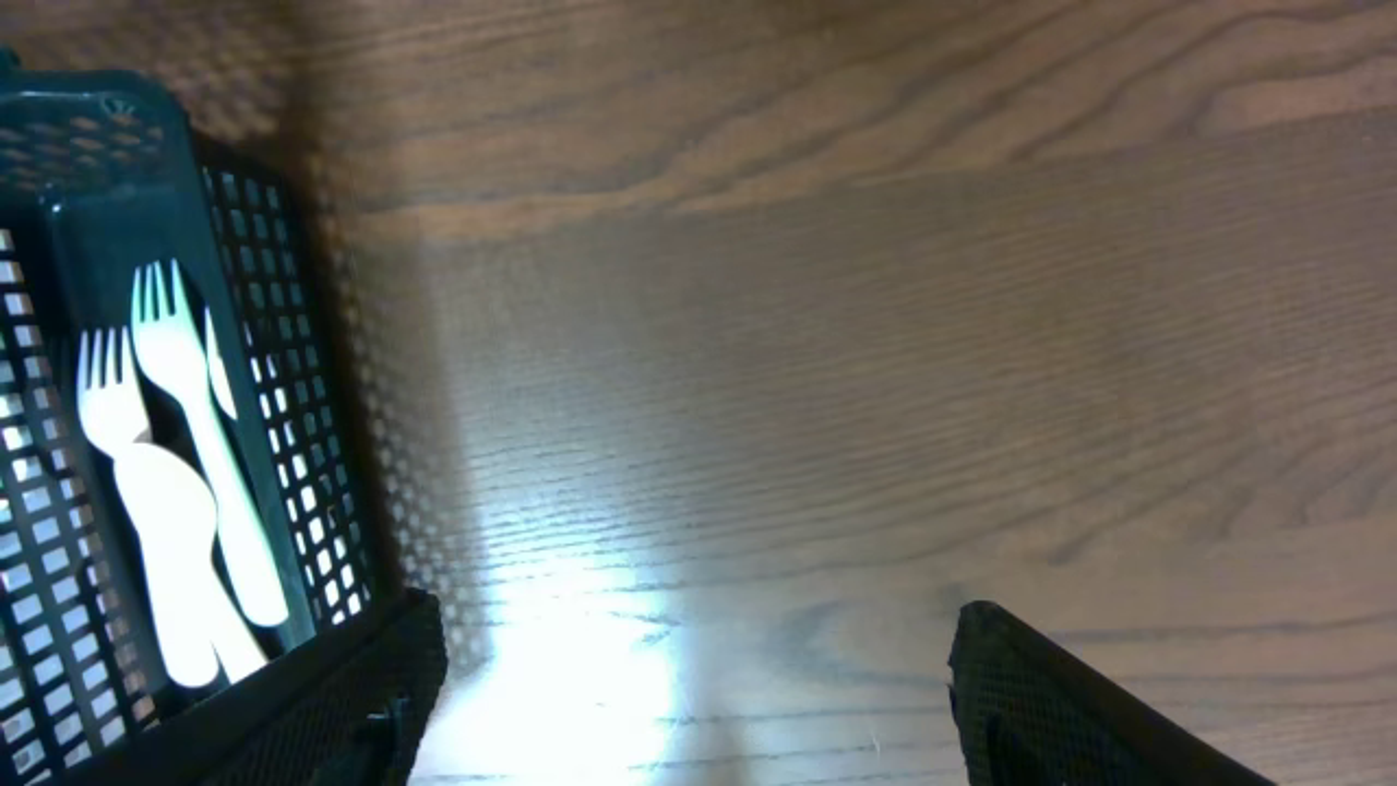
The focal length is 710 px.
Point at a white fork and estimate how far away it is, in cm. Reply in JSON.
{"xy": [171, 359], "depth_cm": 28.3}
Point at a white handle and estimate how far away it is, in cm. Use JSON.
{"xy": [245, 544], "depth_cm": 29.8}
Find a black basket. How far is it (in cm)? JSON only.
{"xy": [127, 195], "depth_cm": 28.1}
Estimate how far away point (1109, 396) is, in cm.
30.9
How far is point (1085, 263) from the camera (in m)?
0.299
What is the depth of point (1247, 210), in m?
0.296
